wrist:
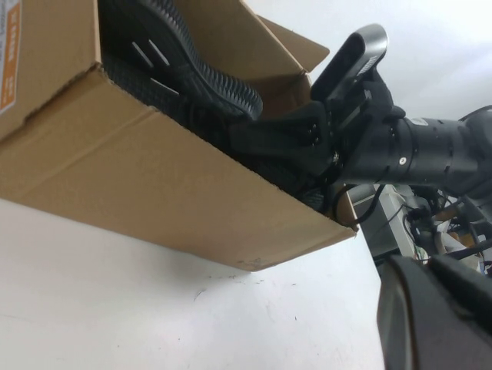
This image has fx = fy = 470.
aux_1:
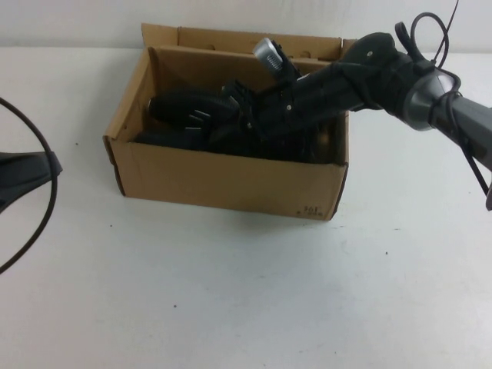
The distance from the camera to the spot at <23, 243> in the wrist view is 29.1 centimetres.
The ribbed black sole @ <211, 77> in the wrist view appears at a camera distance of 42.5 centimetres.
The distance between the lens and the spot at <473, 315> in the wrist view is 6.1 centimetres.
